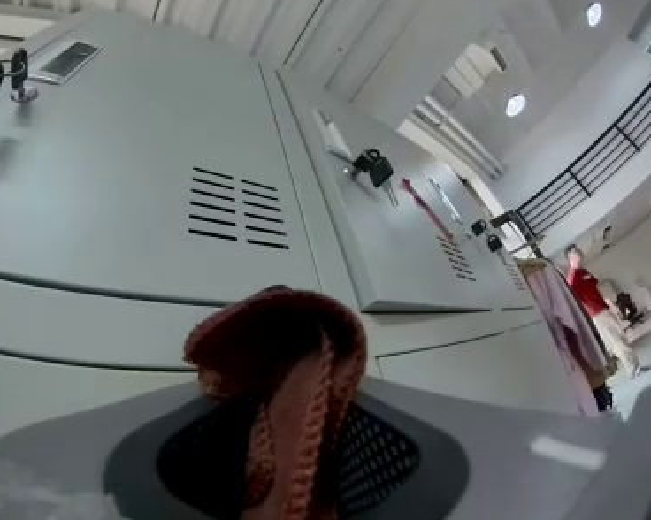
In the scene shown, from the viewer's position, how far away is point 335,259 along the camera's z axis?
198 millimetres

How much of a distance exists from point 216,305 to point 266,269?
3.9cm

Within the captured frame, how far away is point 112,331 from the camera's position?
86mm

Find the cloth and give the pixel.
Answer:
(291, 428)

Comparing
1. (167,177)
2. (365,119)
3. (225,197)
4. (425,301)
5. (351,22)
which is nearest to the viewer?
(167,177)

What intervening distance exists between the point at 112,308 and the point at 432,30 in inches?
70.25

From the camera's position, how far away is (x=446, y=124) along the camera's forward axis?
4598mm

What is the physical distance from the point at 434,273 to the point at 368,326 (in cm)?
11.8

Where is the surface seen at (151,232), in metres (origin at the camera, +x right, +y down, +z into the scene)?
(-0.089, -0.013, 0.118)

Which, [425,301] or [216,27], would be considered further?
[216,27]

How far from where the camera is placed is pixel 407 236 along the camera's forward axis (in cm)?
27.3

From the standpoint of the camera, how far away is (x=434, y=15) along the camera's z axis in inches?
43.35

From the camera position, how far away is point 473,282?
0.34 metres

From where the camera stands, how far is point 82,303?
3.24 inches

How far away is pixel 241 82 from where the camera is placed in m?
0.28

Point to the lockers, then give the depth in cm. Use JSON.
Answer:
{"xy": [87, 200], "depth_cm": 10.2}

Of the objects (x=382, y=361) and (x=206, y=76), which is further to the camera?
(x=206, y=76)

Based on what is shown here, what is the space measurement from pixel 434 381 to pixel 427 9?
69.82 inches

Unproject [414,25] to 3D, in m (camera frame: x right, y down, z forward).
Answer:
(0.563, -1.277, 1.179)
